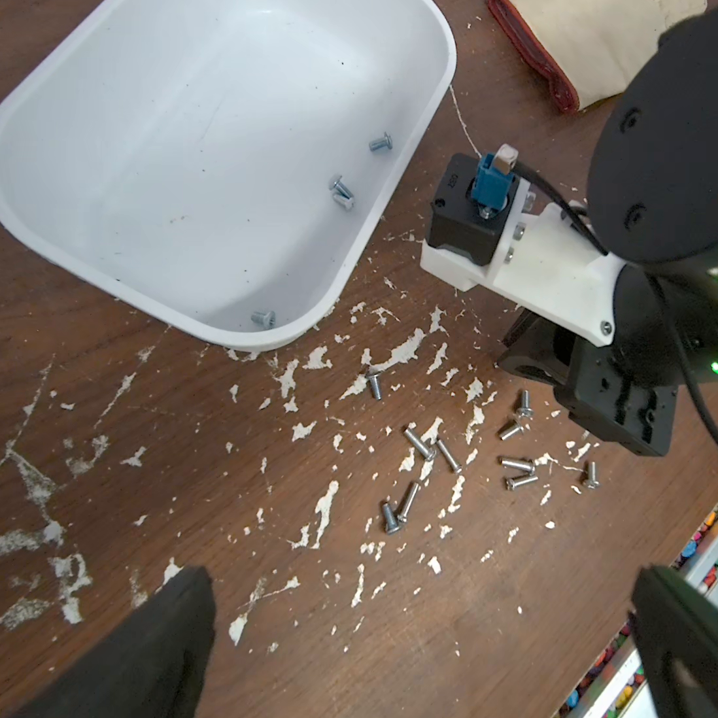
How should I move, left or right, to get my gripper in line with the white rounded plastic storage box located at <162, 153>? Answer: Left
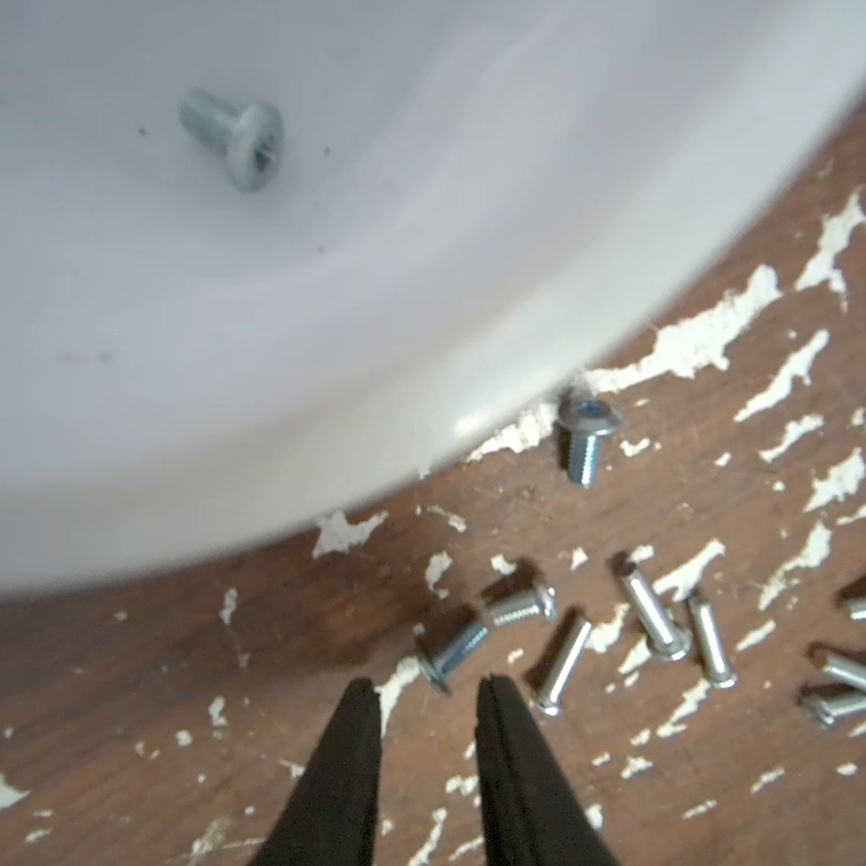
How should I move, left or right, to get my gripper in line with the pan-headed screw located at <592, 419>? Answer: Right
